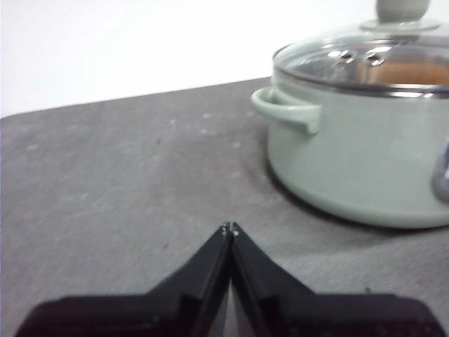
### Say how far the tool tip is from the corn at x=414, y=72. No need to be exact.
Roughly 0.34 m.

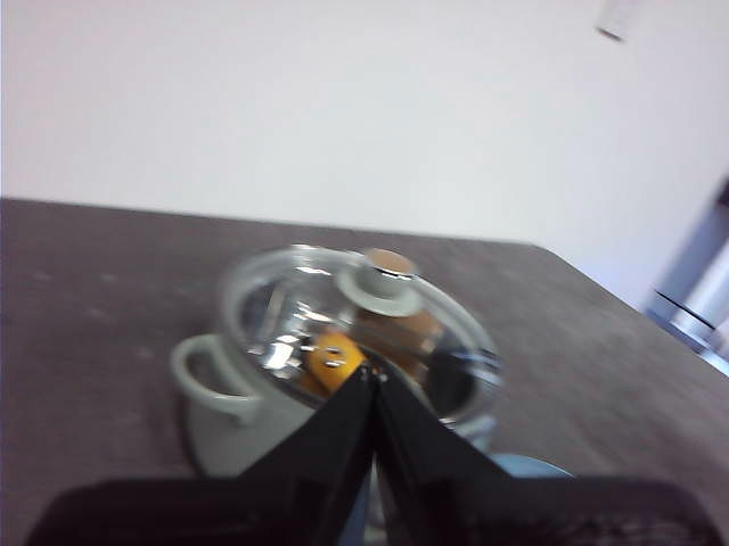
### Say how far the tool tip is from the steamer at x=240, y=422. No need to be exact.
Roughly 0.23 m.

